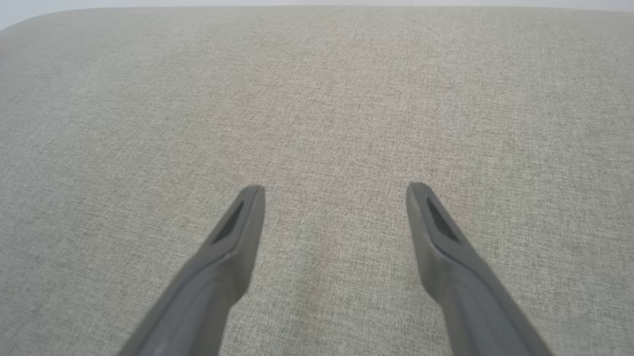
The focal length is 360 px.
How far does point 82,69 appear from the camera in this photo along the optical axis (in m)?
0.33

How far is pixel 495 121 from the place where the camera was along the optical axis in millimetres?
196

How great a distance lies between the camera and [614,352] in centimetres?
11.5

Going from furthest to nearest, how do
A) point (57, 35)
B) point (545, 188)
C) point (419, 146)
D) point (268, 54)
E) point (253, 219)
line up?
point (57, 35) > point (268, 54) > point (419, 146) > point (545, 188) > point (253, 219)

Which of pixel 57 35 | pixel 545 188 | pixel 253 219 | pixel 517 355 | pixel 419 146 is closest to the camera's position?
pixel 517 355

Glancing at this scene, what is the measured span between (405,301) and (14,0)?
99.1 centimetres

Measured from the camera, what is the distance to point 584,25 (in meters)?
0.26

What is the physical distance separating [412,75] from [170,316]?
0.22 m

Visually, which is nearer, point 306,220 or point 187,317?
point 187,317

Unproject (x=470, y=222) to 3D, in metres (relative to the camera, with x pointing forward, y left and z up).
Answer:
(0.157, -0.071, -0.020)

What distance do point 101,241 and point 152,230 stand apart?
2.8cm

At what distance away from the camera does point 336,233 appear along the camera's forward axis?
0.551 feet

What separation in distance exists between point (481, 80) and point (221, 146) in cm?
17.0

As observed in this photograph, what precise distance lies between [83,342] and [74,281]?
0.03 meters

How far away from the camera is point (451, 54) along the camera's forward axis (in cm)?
25.4

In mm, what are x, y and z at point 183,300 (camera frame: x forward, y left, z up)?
(74, 27, -25)

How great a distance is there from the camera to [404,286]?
0.14m

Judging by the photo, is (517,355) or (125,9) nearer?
(517,355)

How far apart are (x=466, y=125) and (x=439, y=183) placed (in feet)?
0.16

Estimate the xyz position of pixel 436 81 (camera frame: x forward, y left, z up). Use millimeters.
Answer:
(231, -79, 64)

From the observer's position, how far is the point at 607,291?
0.418 ft

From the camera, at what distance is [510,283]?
137mm

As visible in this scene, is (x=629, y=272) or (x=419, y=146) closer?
(x=629, y=272)
